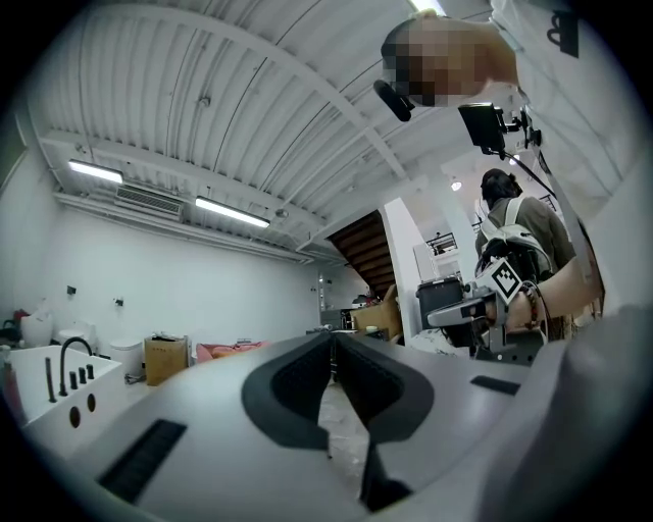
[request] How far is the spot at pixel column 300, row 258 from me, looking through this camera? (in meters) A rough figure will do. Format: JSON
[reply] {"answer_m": 3.9}
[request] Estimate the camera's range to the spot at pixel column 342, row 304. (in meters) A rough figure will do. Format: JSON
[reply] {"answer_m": 4.8}
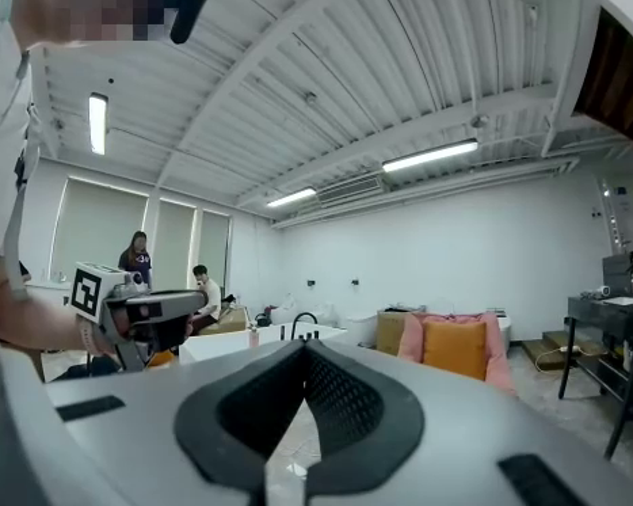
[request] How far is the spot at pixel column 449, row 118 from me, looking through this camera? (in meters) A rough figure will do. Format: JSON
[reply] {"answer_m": 1.7}
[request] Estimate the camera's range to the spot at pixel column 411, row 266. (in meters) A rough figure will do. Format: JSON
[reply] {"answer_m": 3.4}
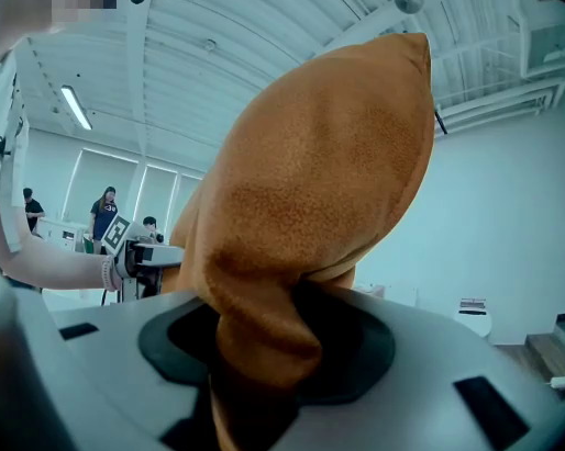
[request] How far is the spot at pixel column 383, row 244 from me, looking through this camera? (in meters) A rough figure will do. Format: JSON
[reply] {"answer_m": 2.1}
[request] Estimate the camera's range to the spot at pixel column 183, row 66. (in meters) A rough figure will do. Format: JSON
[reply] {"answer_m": 1.1}
